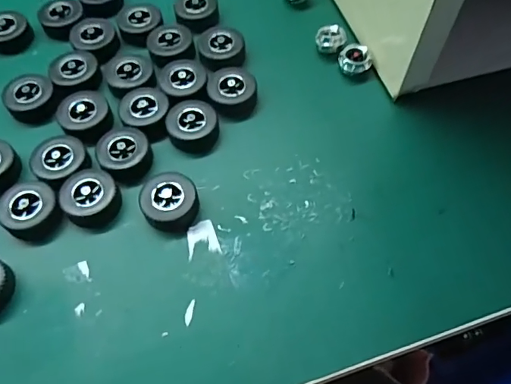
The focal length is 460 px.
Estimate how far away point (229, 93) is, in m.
0.352
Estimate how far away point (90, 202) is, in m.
0.307
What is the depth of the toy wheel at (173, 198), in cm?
31.2
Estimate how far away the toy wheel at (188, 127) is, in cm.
34.8
